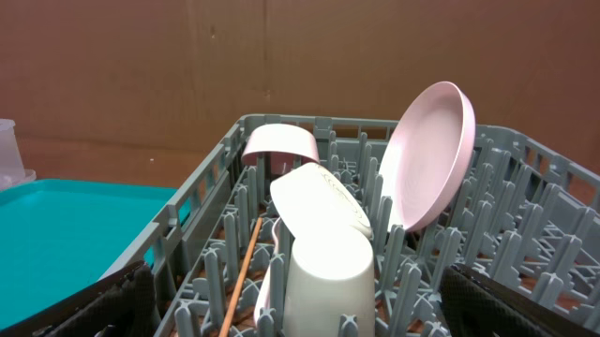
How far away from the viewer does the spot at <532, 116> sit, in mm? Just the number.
545

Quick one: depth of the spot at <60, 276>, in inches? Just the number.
13.1

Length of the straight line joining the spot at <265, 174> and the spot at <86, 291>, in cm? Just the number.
38.6

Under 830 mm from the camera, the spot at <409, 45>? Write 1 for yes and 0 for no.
1

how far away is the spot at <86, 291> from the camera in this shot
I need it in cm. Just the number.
7.0

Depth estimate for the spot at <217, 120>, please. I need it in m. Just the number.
0.630

